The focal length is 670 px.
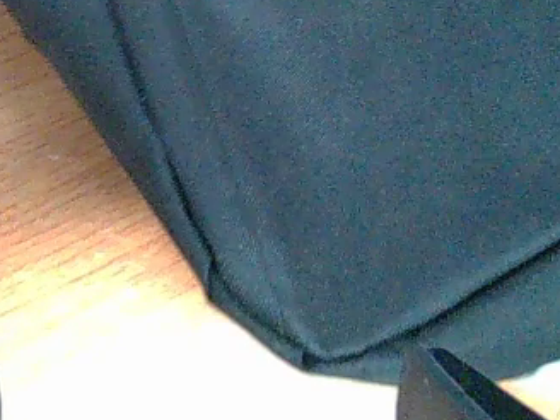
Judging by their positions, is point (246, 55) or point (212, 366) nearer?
point (246, 55)

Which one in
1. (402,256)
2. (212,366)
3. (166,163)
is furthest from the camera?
(212,366)

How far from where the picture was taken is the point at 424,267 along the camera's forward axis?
0.17 meters

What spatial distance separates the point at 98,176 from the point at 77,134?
0.01m

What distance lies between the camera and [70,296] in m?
0.19

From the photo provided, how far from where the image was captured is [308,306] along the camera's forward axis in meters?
0.15

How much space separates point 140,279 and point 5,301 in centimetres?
3.9

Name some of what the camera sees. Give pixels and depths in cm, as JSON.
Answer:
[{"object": "bag", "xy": [390, 60], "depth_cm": 18.3}]

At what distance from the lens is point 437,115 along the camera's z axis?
187mm

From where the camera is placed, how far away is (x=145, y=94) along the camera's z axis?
0.457 ft

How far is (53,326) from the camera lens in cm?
18.5

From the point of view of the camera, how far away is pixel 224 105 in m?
0.15

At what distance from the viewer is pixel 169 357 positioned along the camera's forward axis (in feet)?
0.65

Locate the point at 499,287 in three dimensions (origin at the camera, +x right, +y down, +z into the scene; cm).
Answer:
(5.7, 2.0, 18.5)

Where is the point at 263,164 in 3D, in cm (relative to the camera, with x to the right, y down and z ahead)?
(-0.4, -1.1, 15.5)

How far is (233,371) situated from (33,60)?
111 millimetres

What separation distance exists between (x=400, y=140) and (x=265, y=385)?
8.6cm

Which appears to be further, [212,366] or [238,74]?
[212,366]
